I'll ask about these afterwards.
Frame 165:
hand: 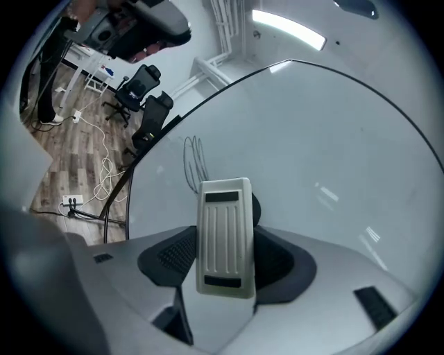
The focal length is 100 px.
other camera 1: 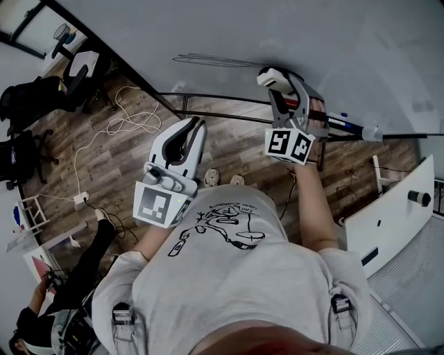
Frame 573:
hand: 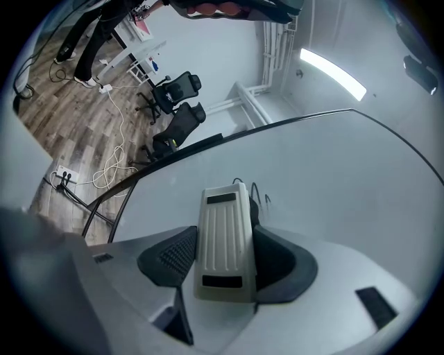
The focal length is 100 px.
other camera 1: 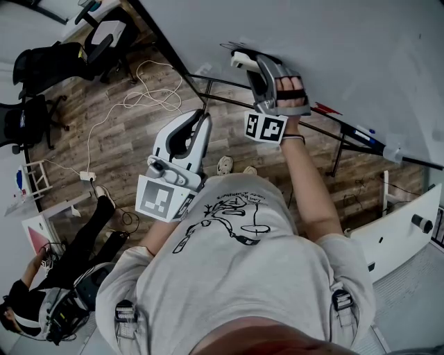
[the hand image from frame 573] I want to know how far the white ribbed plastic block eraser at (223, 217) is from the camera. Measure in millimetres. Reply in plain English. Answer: 92 mm, roughly.
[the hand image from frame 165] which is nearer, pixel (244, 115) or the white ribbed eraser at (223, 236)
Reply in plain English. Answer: I'd say the white ribbed eraser at (223, 236).
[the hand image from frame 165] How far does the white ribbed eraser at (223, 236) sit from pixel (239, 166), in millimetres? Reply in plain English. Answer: It's about 116 mm.
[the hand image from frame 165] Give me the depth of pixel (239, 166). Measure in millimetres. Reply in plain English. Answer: Estimated at 171 mm.
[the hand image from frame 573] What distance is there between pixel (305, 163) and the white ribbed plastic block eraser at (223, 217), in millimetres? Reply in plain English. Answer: The distance is about 152 mm.
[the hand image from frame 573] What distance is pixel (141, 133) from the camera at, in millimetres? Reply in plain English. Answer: Close to 1307 mm.
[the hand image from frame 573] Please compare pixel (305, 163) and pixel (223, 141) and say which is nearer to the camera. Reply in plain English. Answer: That's pixel (305, 163).
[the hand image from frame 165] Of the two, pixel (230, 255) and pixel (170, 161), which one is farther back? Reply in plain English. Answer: I think pixel (170, 161).
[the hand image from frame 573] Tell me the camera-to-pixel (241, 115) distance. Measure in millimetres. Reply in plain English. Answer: Looks like 2332 mm.
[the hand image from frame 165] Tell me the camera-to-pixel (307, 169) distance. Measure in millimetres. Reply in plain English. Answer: It's about 123 mm away.
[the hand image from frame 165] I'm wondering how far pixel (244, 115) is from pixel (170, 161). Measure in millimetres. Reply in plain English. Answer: About 221 mm apart.
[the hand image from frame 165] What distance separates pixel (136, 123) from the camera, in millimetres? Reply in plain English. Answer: Roughly 1689 mm.
